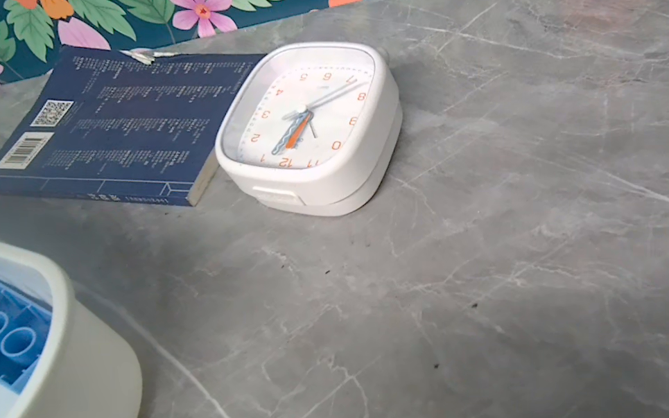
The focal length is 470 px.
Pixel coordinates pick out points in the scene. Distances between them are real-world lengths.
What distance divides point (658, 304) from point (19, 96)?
528 millimetres

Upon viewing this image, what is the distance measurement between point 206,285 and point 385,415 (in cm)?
12.3

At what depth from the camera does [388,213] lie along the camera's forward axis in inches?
9.93

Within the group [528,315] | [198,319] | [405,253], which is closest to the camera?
[528,315]

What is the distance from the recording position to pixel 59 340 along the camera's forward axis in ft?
0.60

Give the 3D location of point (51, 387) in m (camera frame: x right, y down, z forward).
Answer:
(-0.093, 0.057, 0.182)

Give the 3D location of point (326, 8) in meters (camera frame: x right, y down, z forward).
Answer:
(-0.002, -0.176, 0.447)

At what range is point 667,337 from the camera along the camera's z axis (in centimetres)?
16.2

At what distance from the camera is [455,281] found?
0.21m

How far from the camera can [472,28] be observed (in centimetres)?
32.8

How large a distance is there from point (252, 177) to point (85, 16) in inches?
13.13

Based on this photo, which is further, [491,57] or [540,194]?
[491,57]

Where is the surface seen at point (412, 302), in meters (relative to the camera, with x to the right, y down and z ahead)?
(0.039, 0.041, 0.215)

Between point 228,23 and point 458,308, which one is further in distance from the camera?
point 228,23

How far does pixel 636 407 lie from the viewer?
0.15 metres

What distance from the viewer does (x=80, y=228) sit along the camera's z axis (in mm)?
334

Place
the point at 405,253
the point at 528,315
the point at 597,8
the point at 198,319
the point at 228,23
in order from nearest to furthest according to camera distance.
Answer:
the point at 528,315 → the point at 405,253 → the point at 198,319 → the point at 597,8 → the point at 228,23

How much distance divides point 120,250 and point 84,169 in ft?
0.26

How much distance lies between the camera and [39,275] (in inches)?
8.55

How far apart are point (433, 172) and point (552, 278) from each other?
90 millimetres

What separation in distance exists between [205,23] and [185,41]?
0.03 m

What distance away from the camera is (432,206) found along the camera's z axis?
0.801 ft

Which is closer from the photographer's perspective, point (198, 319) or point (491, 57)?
point (198, 319)
